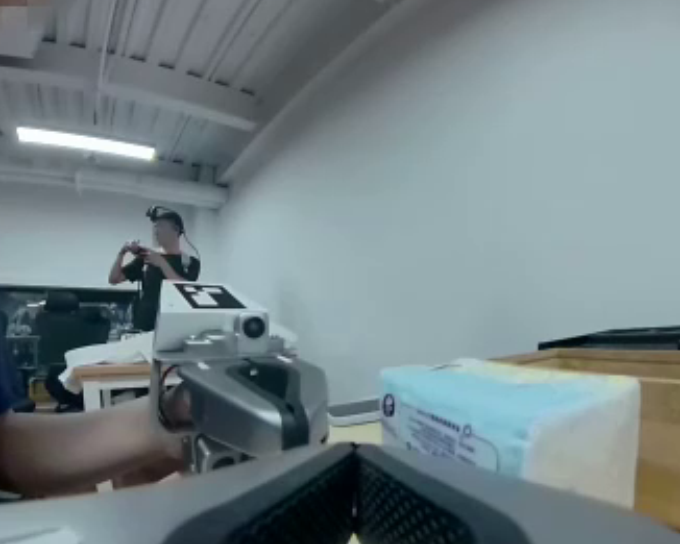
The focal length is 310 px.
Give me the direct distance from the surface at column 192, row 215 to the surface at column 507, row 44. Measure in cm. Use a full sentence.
The estimated distance from the surface at column 507, row 44 to the surface at column 192, row 215 is 389 cm.
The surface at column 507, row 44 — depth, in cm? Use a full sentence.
The surface at column 507, row 44 has a depth from the camera of 117 cm.
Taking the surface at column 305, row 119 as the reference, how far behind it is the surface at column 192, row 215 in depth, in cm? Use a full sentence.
Along the depth axis, the surface at column 192, row 215 lies beyond the surface at column 305, row 119 by 158 cm.
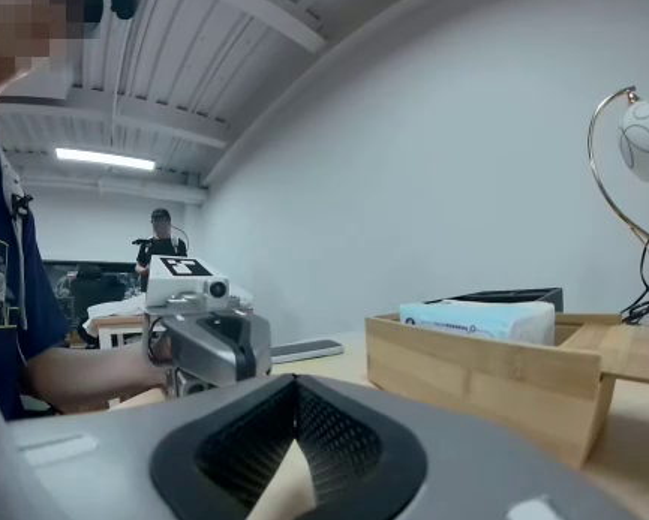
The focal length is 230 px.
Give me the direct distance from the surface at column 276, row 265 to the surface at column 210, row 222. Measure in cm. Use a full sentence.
The estimated distance from the surface at column 210, row 222 to the surface at column 276, row 265 is 185 cm.
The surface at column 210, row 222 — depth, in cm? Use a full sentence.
The surface at column 210, row 222 has a depth from the camera of 318 cm.
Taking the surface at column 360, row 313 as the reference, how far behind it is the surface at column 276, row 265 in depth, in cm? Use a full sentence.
Along the depth axis, the surface at column 276, row 265 lies beyond the surface at column 360, row 313 by 59 cm.
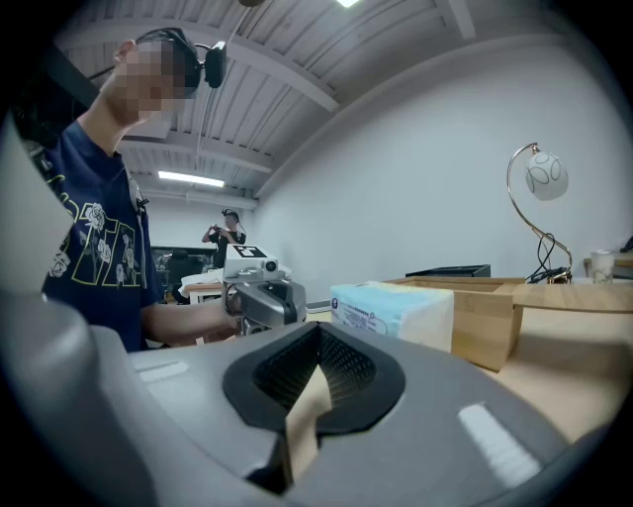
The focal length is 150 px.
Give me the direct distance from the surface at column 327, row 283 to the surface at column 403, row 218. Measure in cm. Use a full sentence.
The estimated distance from the surface at column 403, row 218 to the surface at column 327, row 283 is 109 cm.
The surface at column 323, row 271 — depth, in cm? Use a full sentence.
The surface at column 323, row 271 has a depth from the camera of 181 cm.
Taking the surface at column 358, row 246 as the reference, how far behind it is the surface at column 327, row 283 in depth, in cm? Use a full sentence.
Along the depth axis, the surface at column 327, row 283 lies beyond the surface at column 358, row 246 by 30 cm.
